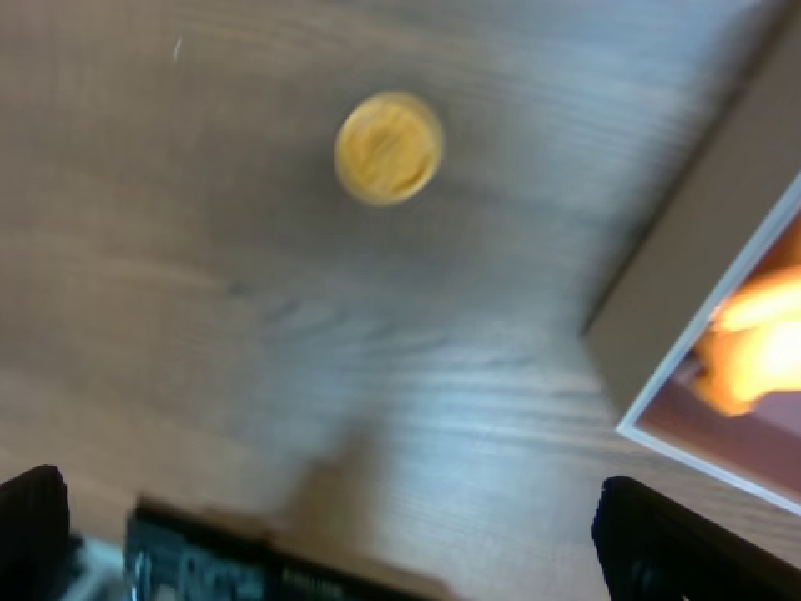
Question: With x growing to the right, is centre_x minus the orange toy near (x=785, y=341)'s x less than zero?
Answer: Yes

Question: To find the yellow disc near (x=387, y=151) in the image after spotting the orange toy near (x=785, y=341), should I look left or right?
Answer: Left

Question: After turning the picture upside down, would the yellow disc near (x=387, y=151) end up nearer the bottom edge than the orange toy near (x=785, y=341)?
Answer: Yes

